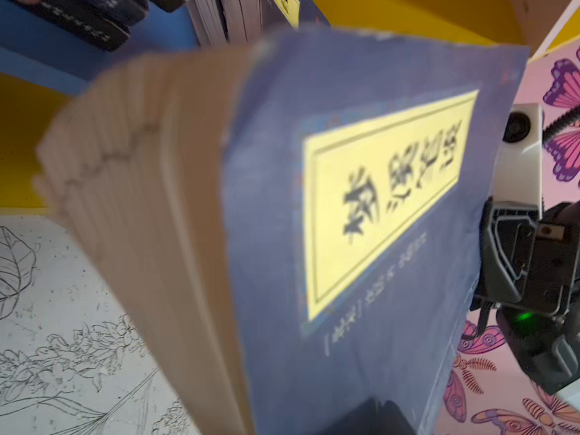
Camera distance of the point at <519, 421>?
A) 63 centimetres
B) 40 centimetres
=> A
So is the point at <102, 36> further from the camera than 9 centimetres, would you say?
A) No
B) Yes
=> B
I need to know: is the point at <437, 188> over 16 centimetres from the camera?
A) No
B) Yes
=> A
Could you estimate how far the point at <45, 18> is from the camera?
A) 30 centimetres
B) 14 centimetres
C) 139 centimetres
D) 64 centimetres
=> B
